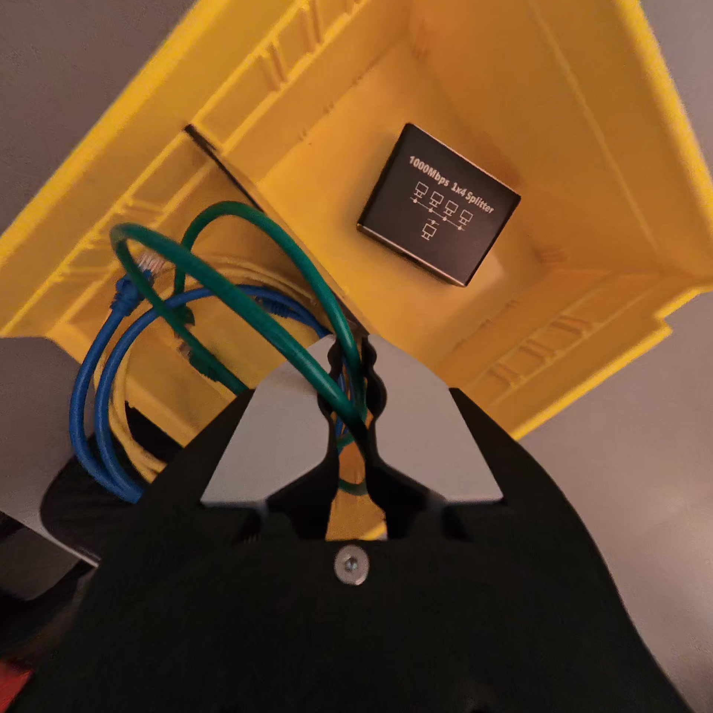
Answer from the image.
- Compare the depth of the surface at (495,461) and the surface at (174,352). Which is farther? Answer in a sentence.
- When the surface at (495,461) and the surface at (174,352) are compared by camera distance, the farther is the surface at (174,352).
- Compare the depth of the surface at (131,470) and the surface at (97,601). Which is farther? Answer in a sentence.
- When the surface at (131,470) and the surface at (97,601) are compared by camera distance, the farther is the surface at (131,470).
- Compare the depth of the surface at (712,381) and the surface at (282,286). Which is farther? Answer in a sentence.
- When the surface at (712,381) and the surface at (282,286) are compared by camera distance, the farther is the surface at (712,381).
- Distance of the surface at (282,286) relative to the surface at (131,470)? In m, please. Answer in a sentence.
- From the surface at (131,470) to the surface at (282,286) it is 0.194 m.
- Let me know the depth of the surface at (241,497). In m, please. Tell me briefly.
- The surface at (241,497) sits 0.065 m from the camera.
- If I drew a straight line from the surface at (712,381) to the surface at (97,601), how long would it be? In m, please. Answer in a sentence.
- The direct distance between the surface at (712,381) and the surface at (97,601) works out to 0.414 m.
